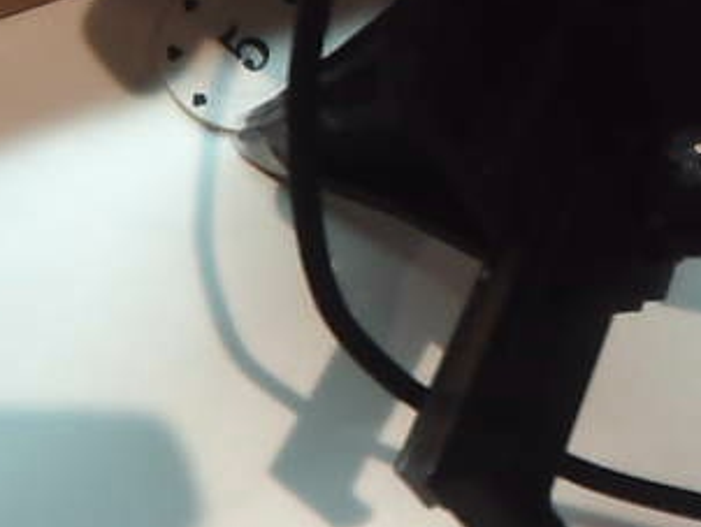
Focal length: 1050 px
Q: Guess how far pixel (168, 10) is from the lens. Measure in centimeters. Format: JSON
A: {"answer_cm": 24.3}
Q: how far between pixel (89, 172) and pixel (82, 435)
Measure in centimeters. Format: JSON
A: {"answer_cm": 5.8}
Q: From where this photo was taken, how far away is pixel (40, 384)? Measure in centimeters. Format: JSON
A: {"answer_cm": 21.6}
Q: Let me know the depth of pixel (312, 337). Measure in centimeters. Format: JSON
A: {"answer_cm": 22.7}
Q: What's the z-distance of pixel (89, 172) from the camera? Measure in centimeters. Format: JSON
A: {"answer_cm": 23.0}
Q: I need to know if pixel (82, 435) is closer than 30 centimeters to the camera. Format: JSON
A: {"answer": true}
